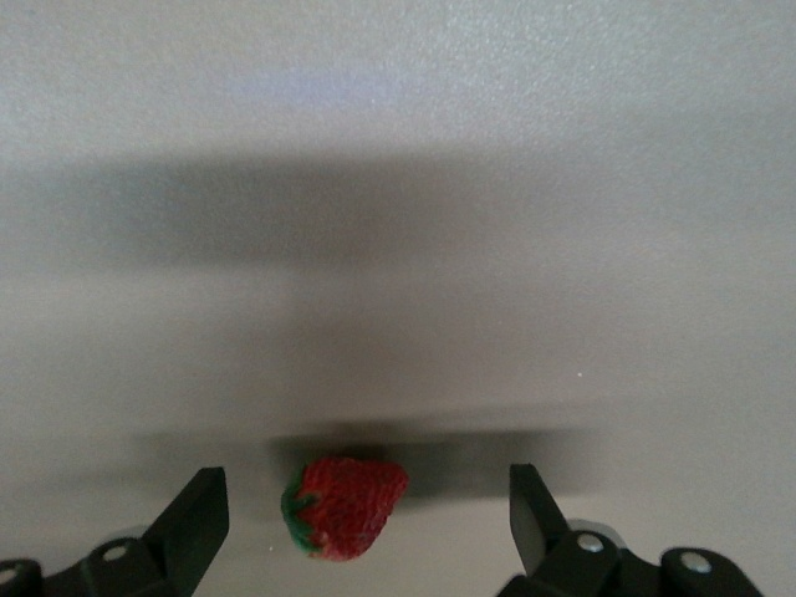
**Guess how far the strawberry is from the lens.**
14.8 cm.

**Before I do anything, I need to know how wide the strawberry is.**
3.1 cm.

